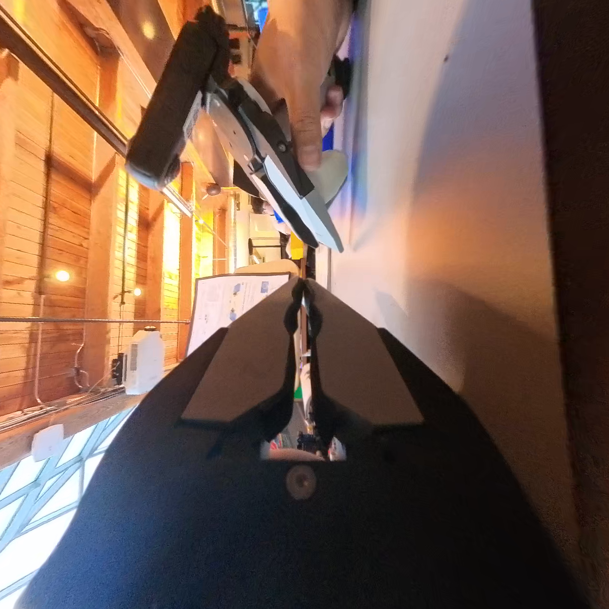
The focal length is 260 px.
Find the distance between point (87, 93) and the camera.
3.3 m
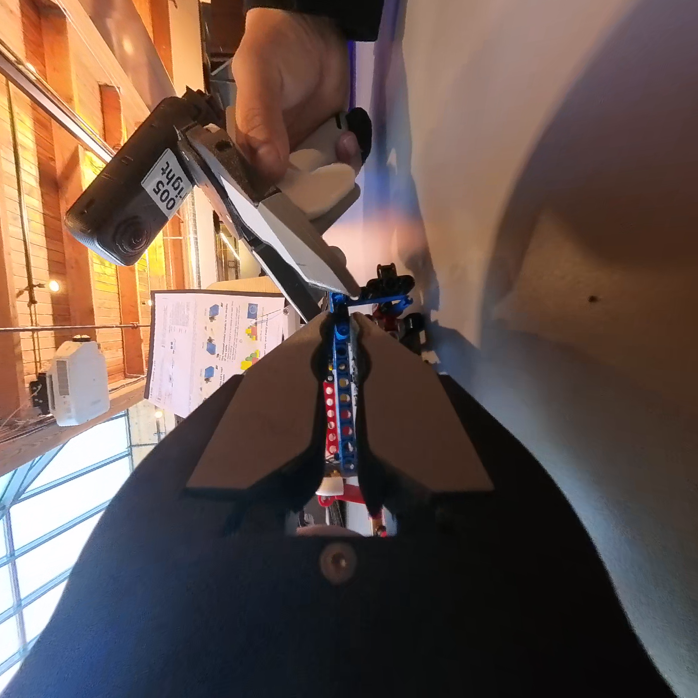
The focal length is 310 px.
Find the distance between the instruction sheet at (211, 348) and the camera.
0.7 m
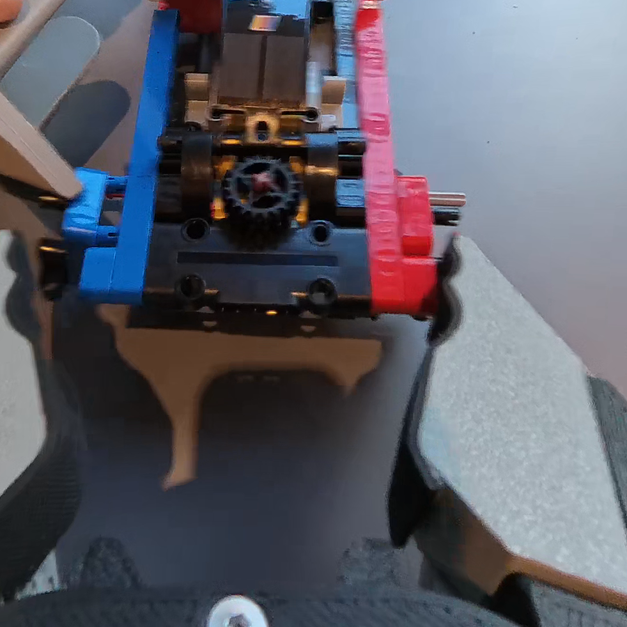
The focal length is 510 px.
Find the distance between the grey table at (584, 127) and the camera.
0.2 m
